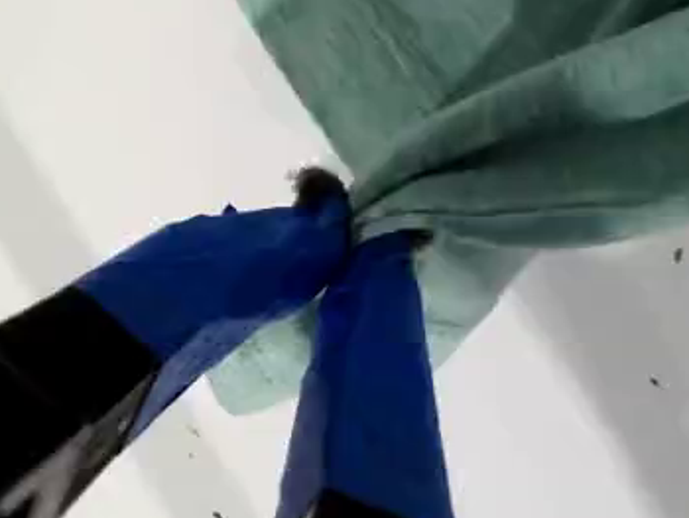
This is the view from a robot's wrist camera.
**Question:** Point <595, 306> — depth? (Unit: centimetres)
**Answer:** 18.3

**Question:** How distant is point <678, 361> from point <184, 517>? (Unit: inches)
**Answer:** 6.4

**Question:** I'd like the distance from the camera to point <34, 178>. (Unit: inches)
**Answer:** 9.5

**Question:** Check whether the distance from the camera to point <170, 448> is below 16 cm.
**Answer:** No

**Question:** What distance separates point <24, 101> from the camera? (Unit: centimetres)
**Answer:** 23.0

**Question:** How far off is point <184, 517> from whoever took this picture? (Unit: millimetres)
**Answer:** 284

